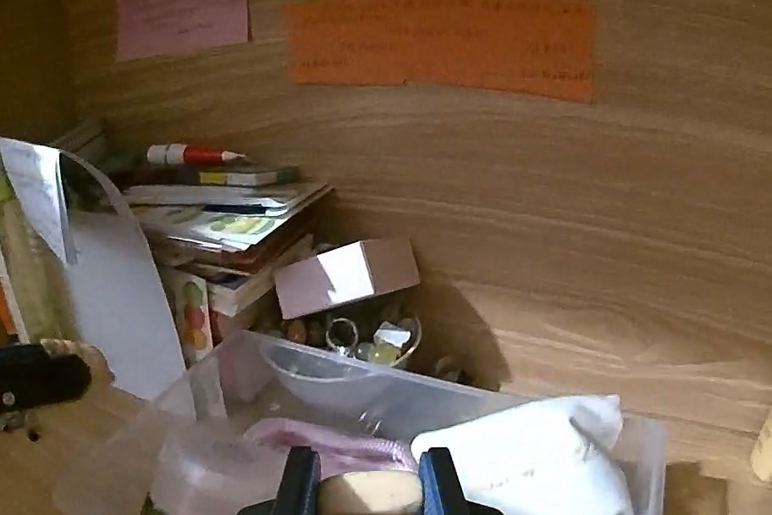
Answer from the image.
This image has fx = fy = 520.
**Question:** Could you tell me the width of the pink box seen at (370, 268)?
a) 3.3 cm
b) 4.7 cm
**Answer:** a)

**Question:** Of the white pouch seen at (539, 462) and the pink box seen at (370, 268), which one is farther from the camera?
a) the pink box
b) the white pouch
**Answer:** a)

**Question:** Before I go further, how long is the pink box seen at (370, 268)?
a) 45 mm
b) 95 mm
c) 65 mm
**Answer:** b)

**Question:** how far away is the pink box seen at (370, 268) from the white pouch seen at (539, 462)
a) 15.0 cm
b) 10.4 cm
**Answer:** a)

